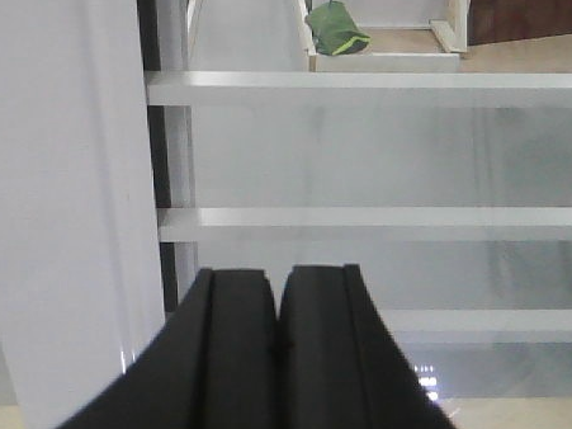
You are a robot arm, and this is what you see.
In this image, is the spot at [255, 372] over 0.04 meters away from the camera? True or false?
True.
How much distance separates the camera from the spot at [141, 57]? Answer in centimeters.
24.0 centimeters.
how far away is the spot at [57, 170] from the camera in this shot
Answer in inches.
10.3 inches.
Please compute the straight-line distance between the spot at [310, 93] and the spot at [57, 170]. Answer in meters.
0.111 meters.
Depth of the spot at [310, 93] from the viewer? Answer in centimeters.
24.9 centimeters.
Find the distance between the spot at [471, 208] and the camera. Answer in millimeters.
291 millimeters.
